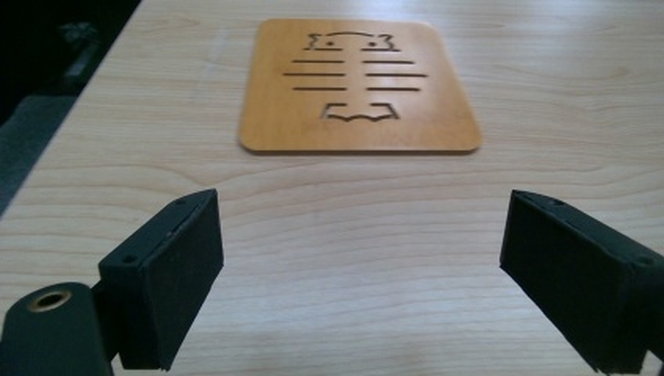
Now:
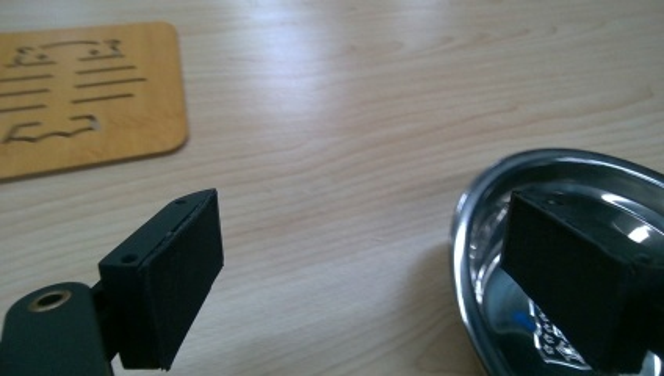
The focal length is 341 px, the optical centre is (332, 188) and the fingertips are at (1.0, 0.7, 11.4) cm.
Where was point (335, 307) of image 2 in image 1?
out of view
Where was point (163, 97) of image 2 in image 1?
[448, 97]
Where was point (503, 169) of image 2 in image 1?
out of view
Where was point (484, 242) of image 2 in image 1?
out of view
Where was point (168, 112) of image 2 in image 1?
[457, 111]
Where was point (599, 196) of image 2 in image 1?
out of view
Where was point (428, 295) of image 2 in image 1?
out of view
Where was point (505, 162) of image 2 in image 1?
out of view
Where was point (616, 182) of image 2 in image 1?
out of view
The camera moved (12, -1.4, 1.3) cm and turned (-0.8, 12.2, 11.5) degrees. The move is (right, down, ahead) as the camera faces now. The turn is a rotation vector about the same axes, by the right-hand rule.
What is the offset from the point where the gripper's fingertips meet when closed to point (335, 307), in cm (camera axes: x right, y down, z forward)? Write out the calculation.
Same point in image 1: out of view, so can't triangulate
Depth by eye ≈ 15.0 cm
Right of the camera = (x - centre x) · depth / focal length = (335 - 332) · 15.0 / 341 = 0.1 cm
Down from the camera = (y - centre y) · depth / focal length = (307 - 188) · 15.0 / 341 = 5.2 cm
Offset = (right, down, depth) - fingertips = (0.1, 5.2, 15.0) - (1.0, 0.7, 11.4) = (-0.9, 4.5, 3.6) cm
Between the fingers? no
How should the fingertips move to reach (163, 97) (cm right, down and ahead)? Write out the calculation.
Same point in image 1: (448, 97)
Lens distortion: small
With the camera's turn undone = (448, 97) rotated by (0.8, -12.2, -11.5) degrees = (352, 82)
Shift in x = 352 - 163 = 189 px
Pixels from centre = 352 - 332 = 20 px
Depth = (focal length · move right - pixels from centre · move ahead) / shift = (341 · 12 - 20 · 1.3) / 189 = (4092 - 26) / 189 = 4066 / 189 = 21.5 cm
Right of the camera = (x - centre x) · depth / focal length = (163 - 332) · 21.5 / 341 = -10.7 cm
Down from the camera = (y - centre y) · depth / focal length = (97 - 188) · 21.5 / 341 = -5.7 cm
Offset = (right, down, depth) - fingertips = (-10.7, -5.7, 21.5) - (1.0, 0.7, 11.4) = (-11.7, -6.4, 10.1) cm
Between the fingers? no
